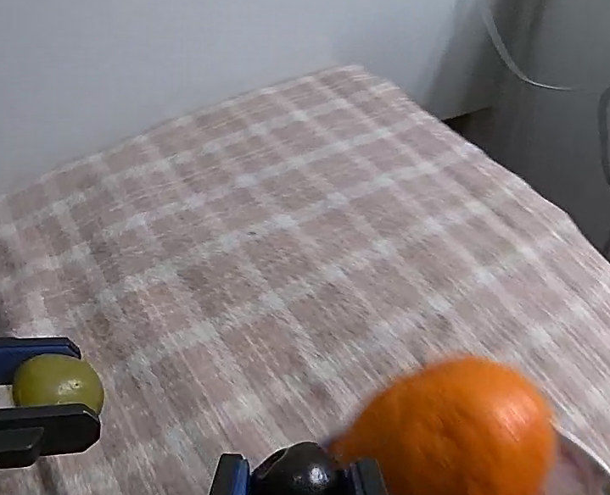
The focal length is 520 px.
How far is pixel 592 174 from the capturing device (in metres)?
0.550

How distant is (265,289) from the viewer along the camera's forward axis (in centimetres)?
28.5

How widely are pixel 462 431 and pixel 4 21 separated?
0.365m

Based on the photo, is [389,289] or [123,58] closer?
[389,289]

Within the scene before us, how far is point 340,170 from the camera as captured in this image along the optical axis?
0.356 metres

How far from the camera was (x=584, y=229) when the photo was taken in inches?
23.00

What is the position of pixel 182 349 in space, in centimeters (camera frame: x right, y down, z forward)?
(-6.2, 5.1, 25.5)

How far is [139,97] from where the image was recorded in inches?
15.76

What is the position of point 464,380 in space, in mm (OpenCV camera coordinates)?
(48, 38, 147)

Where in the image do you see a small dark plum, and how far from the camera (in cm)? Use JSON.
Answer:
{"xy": [299, 494], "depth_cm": 10.6}

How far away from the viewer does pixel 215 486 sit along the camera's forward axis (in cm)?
9.9

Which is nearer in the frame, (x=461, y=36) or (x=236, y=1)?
(x=236, y=1)

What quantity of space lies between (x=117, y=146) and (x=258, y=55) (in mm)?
147

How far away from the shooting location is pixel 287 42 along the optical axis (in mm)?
448

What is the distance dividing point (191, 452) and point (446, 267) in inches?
6.92

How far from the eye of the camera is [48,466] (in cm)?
20.5

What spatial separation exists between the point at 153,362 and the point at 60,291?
8.1 cm

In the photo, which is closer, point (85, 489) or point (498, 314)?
point (85, 489)
